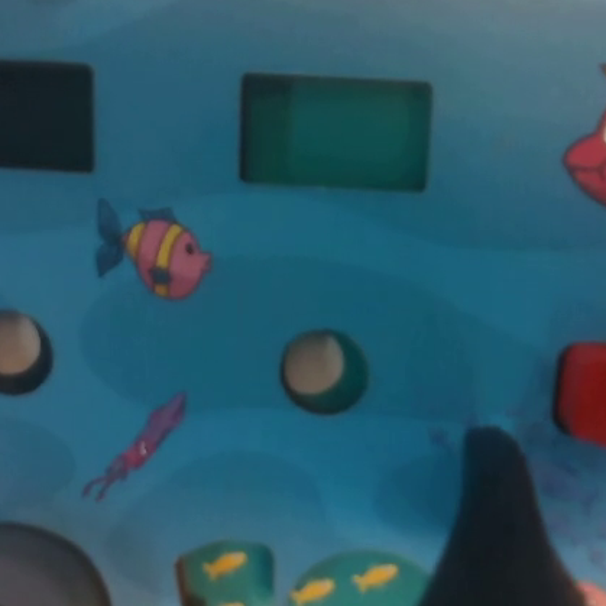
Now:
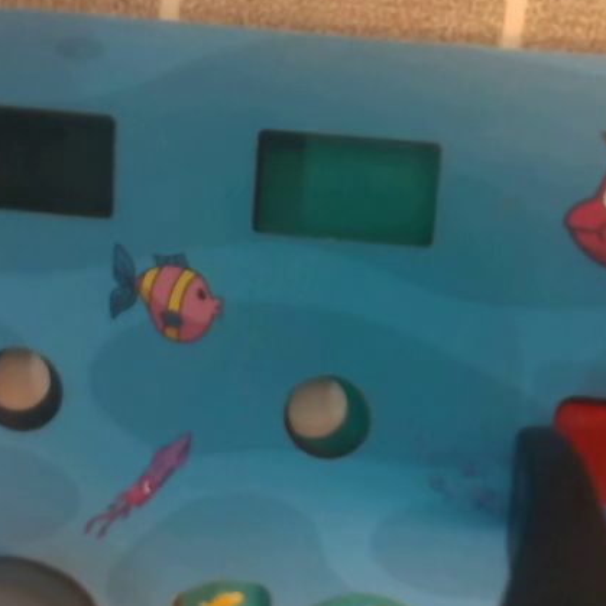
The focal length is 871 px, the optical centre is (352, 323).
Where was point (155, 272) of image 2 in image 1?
[141, 227]
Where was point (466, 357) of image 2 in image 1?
[464, 306]
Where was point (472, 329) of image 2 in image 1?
[470, 276]
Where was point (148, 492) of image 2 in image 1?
[145, 454]
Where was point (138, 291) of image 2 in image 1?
[124, 248]
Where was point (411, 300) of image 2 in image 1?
[406, 248]
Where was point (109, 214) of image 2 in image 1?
[90, 168]
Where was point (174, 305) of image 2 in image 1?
[162, 262]
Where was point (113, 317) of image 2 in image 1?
[100, 275]
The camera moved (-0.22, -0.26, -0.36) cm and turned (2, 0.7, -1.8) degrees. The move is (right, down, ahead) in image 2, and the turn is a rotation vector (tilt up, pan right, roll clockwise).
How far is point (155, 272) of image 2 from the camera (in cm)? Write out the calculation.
Same point in image 1: (141, 227)
Lens distortion: small
Without the rotation = (141, 227) rotated by (-2, -0.7, 1.8) degrees = (133, 251)
Disparity in x = 133 - 155 = -22 px
Pixels from centre = 133 - 352 = -219 px
Depth = (focal length × move right - pixels from centre × move ahead) / disparity = (871 × (-0.22) - (-219) × (-0.36)) / (-22) = (-191.62 - 78.84) / (-22) = -270.46 / (-22) = 12.3 cm
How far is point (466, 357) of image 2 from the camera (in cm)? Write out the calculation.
Same point in image 1: (464, 306)
Lens distortion: small
Without the rotation = (464, 306) rotated by (-2, -0.7, 1.8) degrees = (453, 340)
Disparity in y = 340 - 357 = -17 px
Pixels from centre = 340 - 323 = 17 px
Depth = (focal length × move down - pixels from centre × move ahead) / disparity = (871 × (-0.26) - 17 × (-0.36)) / (-17) = (-226.46 - (-6.12)) / (-17) = -220.34 / (-17) = 13.0 cm
